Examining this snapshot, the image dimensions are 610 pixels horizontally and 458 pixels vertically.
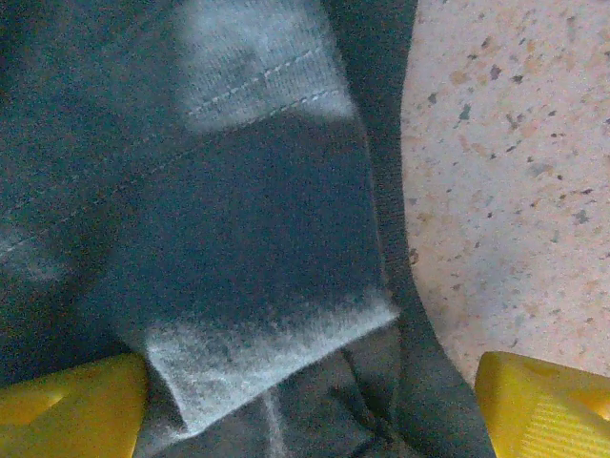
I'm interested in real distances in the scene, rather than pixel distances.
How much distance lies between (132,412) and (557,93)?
12.5 cm

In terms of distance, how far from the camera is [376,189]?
9.2 centimetres

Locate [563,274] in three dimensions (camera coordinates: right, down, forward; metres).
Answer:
(0.071, 0.011, 0.102)

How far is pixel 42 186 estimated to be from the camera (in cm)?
8.3

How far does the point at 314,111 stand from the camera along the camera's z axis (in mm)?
86

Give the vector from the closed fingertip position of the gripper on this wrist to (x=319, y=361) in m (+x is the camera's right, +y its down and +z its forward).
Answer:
(0.002, -0.001, 0.006)

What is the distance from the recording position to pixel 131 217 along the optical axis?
0.09 meters

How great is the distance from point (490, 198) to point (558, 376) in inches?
1.68

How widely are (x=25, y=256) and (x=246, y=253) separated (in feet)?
0.16

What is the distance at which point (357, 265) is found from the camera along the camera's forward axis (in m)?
0.09

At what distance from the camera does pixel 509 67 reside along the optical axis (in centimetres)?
8.5

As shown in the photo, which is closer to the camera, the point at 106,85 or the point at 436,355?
the point at 106,85

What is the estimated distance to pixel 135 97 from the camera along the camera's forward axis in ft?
0.27

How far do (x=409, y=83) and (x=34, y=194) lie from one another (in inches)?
3.46

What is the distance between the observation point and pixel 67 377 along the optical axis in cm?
7.7

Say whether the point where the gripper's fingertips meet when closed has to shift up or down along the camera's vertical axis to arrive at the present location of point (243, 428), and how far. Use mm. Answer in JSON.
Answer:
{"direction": "down", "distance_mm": 20}

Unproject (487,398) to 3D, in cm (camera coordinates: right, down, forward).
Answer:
(4.4, 4.0, 8.9)

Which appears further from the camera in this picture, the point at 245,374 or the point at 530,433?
the point at 245,374

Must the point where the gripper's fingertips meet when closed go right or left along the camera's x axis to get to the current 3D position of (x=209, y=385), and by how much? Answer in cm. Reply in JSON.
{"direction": "left", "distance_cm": 2.6}

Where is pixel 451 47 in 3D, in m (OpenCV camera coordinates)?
(0.033, -0.042, 0.083)

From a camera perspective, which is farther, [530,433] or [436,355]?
[436,355]

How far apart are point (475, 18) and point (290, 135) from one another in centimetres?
4.8

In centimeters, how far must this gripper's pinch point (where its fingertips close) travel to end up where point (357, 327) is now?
1.6

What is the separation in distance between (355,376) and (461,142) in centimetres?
6.7

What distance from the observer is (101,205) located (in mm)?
83
